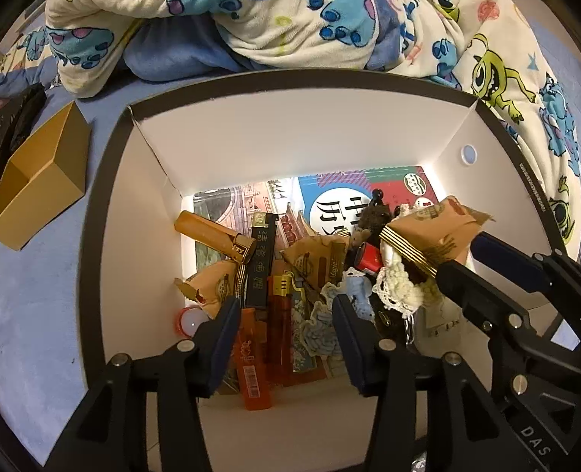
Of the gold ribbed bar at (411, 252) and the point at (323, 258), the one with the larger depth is the point at (323, 258).
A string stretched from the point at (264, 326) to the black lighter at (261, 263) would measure 4.8 cm.
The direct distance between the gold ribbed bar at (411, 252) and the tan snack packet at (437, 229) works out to 2.2 cm.
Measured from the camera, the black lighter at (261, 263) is 17.7 cm away.
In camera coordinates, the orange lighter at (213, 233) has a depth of 18.2 cm.
